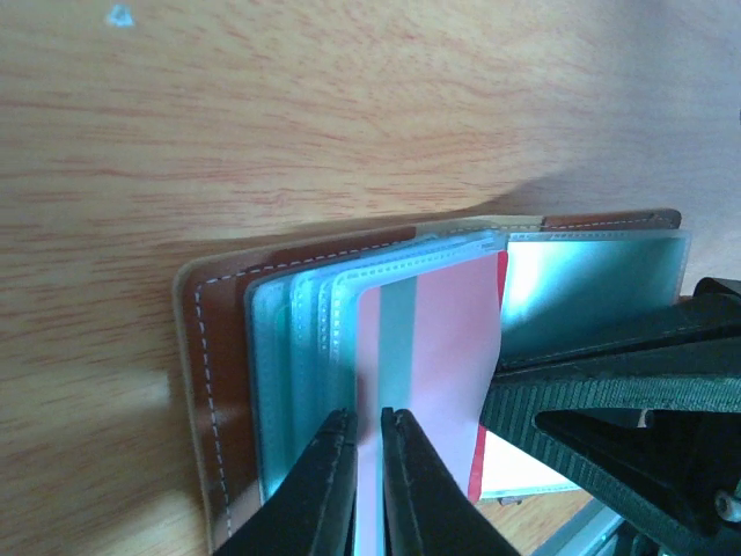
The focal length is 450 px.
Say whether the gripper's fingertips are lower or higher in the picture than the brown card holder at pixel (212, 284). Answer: lower
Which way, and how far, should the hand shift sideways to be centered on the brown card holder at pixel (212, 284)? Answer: 28 millimeters to the left
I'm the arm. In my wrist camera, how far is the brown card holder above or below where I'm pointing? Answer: 35 millimeters up
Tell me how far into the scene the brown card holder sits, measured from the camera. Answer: 80 millimeters
